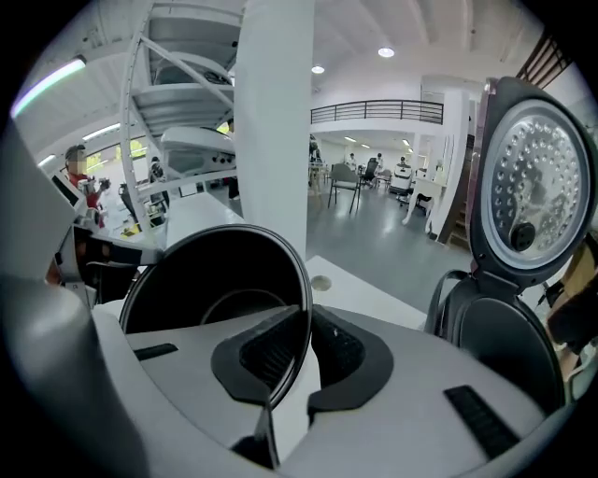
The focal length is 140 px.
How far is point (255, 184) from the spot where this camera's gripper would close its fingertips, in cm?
48.7

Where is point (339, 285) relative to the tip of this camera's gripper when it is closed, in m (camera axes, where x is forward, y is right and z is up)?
(0.266, 0.100, -0.078)

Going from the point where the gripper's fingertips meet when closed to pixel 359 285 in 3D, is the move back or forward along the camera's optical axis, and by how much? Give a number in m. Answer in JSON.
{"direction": "forward", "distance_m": 0.264}

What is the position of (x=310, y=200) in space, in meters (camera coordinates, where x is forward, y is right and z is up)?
(2.610, 0.086, 0.717)

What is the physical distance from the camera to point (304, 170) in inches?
22.93

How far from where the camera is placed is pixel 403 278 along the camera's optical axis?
3.707ft

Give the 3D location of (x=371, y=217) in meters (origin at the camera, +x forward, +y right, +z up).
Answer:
(2.248, 1.106, 0.356)

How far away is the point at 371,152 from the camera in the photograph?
14.833 feet

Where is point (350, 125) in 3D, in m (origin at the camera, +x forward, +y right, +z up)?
(4.531, 1.756, 4.438)

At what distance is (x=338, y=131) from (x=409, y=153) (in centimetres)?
292.7

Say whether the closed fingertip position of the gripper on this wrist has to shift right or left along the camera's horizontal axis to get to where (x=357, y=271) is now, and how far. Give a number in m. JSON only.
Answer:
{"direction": "right", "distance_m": 0.477}

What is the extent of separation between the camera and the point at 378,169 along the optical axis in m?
4.30

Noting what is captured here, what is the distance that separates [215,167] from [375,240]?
172.5 centimetres

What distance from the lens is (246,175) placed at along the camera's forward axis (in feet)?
1.67

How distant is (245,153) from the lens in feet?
1.52

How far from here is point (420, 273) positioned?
116.7 centimetres

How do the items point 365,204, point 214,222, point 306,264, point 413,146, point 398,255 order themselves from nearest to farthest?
point 306,264
point 214,222
point 398,255
point 365,204
point 413,146

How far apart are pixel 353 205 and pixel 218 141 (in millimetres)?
2503

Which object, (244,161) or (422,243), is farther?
(422,243)

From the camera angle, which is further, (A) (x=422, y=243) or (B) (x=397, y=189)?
(B) (x=397, y=189)

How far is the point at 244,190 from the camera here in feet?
1.85

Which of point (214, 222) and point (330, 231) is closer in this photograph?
point (214, 222)

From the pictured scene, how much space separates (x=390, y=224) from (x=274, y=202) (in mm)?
2067

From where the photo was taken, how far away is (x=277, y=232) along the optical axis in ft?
2.05

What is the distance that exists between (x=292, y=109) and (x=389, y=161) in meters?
5.33

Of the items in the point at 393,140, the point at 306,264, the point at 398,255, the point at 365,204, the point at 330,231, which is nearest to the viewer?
the point at 306,264

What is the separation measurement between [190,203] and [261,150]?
171.4 centimetres
